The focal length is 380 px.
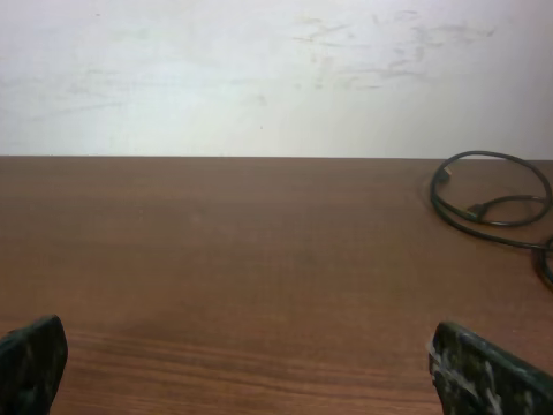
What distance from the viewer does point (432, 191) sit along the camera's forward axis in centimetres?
50.6

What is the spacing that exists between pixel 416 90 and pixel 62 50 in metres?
0.548

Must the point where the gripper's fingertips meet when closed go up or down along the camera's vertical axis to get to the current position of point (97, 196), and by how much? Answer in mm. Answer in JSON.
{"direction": "up", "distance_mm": 50}

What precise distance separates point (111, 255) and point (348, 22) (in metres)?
0.435

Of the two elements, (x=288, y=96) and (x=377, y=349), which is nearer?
(x=377, y=349)

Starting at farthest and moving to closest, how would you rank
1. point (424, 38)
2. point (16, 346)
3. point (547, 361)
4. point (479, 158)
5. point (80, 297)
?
point (479, 158) > point (424, 38) > point (80, 297) > point (547, 361) > point (16, 346)

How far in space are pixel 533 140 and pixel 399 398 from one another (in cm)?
49.9

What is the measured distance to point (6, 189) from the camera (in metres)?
0.548

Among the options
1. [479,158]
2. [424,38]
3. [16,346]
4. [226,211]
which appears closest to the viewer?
[16,346]

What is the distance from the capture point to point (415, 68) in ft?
1.788

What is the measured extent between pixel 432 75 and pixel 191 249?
1.372 feet

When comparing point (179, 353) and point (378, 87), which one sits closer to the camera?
point (179, 353)

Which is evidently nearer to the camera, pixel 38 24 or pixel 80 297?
pixel 80 297

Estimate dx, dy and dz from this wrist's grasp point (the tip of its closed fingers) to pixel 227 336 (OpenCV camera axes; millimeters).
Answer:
(-34, 72, 213)

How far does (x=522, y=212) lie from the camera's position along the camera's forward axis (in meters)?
0.467

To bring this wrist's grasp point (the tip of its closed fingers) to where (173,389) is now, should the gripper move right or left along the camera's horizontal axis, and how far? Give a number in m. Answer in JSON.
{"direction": "left", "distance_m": 0.068}

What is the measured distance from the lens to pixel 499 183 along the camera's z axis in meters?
0.533

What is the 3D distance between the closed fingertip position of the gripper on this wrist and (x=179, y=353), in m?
0.225

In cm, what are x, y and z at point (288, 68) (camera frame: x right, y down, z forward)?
(1.7, -20.7, 55.7)

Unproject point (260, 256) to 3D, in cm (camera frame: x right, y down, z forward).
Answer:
(-1.7, 5.2, 40.0)

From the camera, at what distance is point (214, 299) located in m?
0.345

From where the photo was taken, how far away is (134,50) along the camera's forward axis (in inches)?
21.98

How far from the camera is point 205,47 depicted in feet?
1.804

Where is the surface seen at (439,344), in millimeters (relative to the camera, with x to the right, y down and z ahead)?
(40, 34, 95)

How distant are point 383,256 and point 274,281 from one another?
11.9 cm

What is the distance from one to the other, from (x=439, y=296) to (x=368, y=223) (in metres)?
0.130

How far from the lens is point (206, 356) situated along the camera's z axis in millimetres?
290
